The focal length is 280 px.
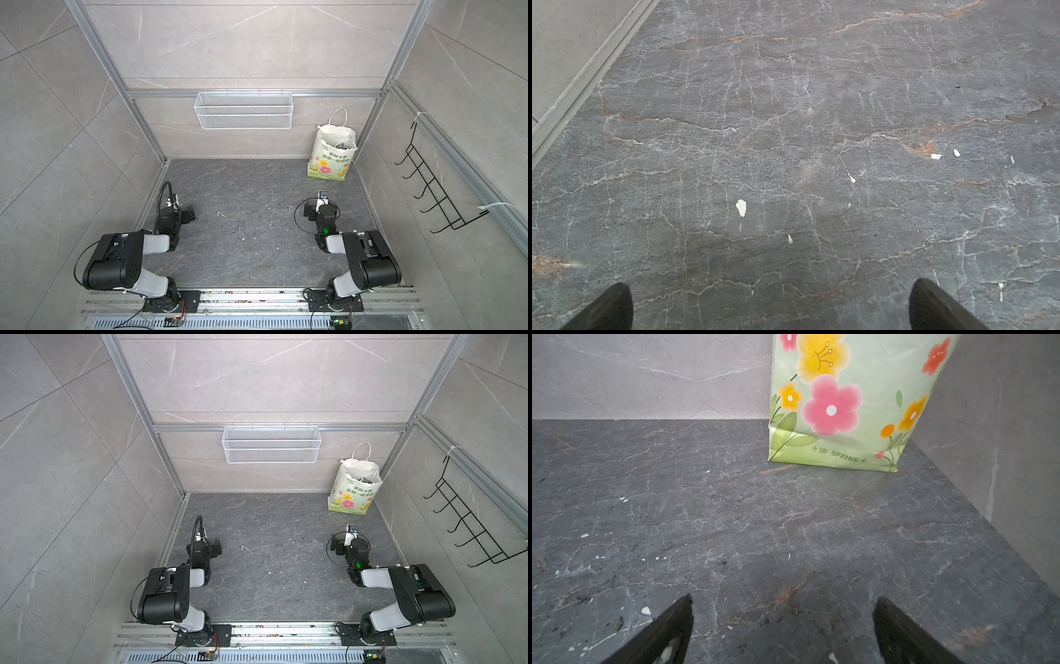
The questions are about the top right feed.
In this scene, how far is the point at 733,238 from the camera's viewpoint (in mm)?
163

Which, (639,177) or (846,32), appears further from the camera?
(846,32)

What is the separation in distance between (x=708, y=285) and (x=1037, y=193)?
197 millimetres

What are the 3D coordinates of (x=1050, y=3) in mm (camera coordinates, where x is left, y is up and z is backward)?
(-246, 148, -288)

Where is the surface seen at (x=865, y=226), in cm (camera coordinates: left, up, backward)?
(-3.9, -3.2, -17.0)

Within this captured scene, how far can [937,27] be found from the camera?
26.5 centimetres

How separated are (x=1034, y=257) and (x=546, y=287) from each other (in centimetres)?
26.0

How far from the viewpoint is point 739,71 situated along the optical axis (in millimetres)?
230

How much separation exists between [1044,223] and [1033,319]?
0.052 m

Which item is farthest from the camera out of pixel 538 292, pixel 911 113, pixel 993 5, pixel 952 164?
pixel 993 5

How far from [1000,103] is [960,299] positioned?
14.1 centimetres

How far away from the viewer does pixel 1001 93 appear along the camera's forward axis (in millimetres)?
225

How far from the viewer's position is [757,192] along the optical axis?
0.177 meters

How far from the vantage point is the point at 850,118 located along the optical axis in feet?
0.685

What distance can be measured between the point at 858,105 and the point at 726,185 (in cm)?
11.2

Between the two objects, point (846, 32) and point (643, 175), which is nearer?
point (643, 175)

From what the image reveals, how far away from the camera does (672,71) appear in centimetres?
22.9

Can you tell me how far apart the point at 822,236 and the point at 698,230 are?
7.1cm

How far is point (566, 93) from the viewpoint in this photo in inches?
9.27

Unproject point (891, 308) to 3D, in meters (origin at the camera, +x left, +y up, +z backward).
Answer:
(-0.046, -0.065, -0.150)

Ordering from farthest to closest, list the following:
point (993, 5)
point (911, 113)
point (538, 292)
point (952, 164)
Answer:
point (993, 5)
point (911, 113)
point (952, 164)
point (538, 292)

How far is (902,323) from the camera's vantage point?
14.7 cm
